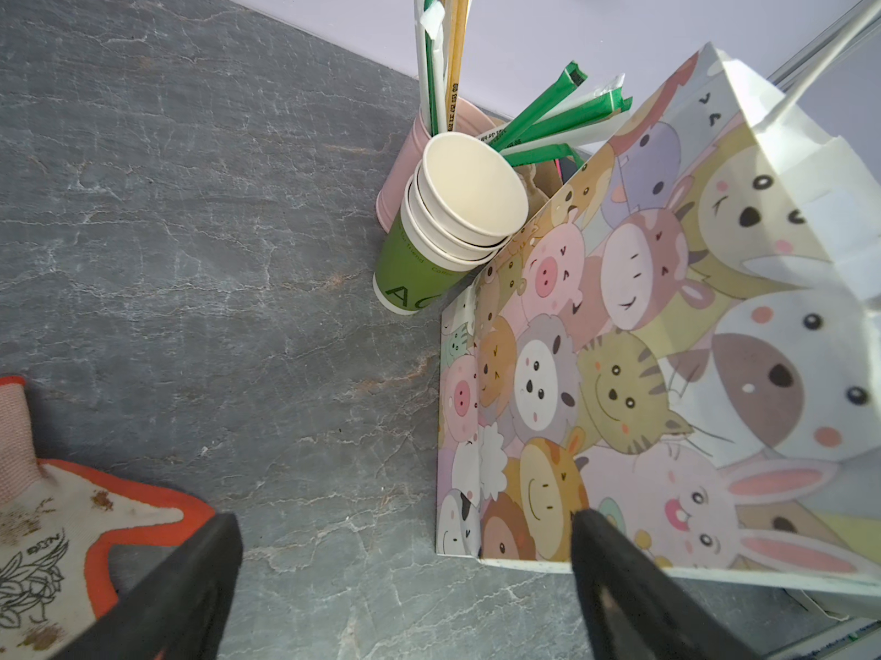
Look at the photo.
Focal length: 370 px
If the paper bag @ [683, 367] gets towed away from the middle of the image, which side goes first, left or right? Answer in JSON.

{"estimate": "right"}

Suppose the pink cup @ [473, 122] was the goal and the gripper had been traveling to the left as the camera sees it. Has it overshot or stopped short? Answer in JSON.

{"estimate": "overshot"}

